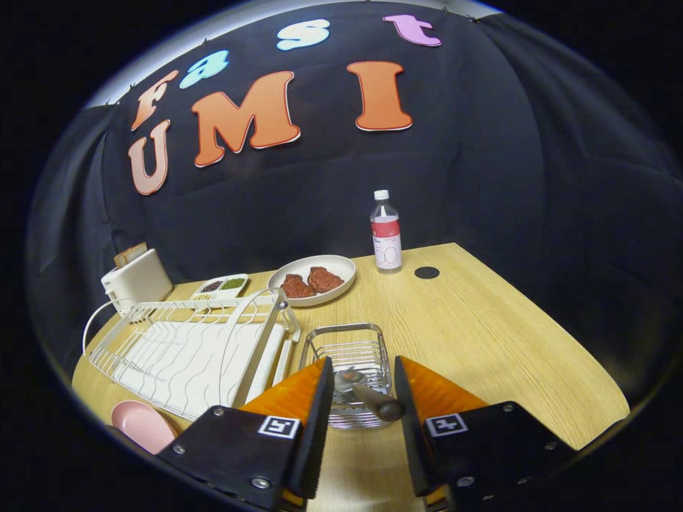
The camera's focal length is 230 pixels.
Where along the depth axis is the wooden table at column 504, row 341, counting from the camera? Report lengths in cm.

21.4

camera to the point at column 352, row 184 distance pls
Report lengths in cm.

57.4

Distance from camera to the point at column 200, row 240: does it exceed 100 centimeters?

nope

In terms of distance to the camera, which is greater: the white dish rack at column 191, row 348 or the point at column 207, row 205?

point at column 207, row 205

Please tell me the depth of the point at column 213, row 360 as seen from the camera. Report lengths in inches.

10.8

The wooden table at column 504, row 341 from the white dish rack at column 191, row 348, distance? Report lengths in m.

0.464

